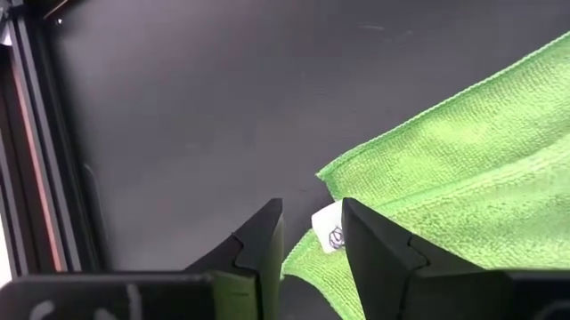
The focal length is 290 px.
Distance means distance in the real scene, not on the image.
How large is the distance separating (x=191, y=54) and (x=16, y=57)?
0.552ft

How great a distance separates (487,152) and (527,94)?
0.111 ft

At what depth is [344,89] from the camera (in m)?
0.172

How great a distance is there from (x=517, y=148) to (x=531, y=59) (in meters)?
0.045

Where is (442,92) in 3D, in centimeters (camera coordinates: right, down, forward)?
(8.4, -3.8, 15.5)

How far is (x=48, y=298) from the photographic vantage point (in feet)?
0.115

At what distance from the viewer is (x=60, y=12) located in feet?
0.847

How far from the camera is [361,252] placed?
0.085 m

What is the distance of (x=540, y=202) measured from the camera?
137 millimetres

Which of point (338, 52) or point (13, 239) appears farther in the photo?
point (13, 239)

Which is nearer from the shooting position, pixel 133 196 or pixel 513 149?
pixel 513 149

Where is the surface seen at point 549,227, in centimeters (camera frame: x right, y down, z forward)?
(12.4, 3.0, 13.5)

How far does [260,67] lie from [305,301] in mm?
149

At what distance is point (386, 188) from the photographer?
15.8cm

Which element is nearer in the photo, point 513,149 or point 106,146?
point 513,149

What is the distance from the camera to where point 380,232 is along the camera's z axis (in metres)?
0.076

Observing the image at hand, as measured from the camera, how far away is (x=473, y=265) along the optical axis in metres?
0.060
